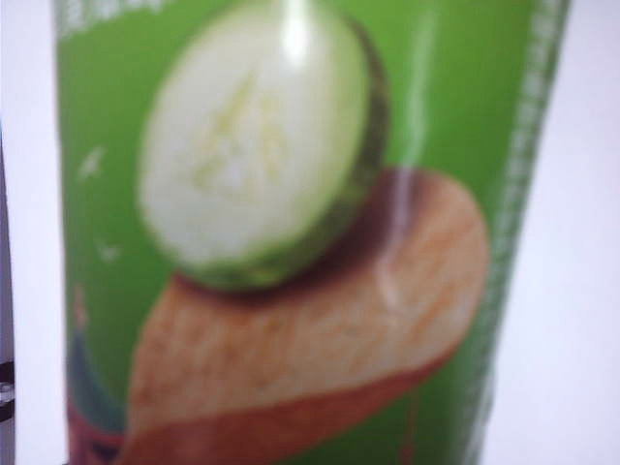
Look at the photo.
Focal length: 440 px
the surface at (573,189) → the surface at (571,125) length	3.5 centimetres
farther from lens, the surface at (7,37) or the surface at (540,399)	the surface at (7,37)
camera range to the surface at (571,125)	24.5 centimetres
